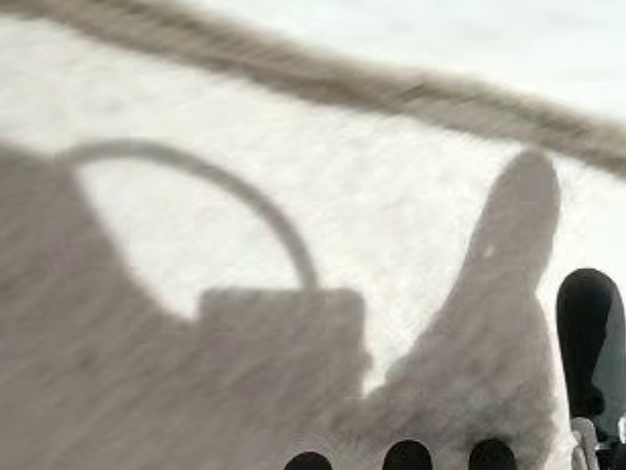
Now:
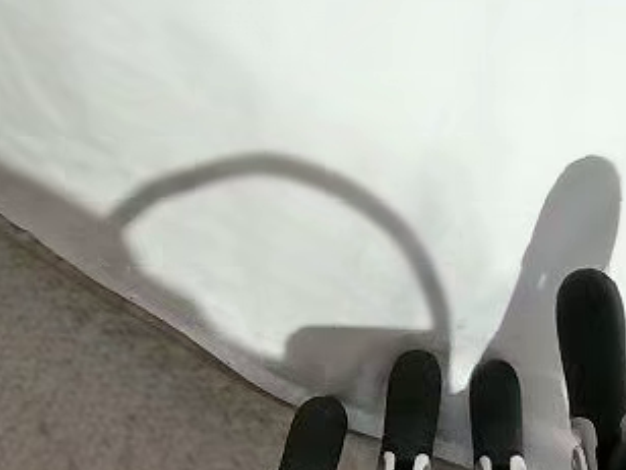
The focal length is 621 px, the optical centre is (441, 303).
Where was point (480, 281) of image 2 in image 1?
out of view
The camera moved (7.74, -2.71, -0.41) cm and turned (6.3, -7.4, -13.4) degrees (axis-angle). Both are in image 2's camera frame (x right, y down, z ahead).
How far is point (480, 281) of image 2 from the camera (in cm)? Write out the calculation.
Match in image 1: out of view, so can't triangulate
Depth ≈ 16.9 cm
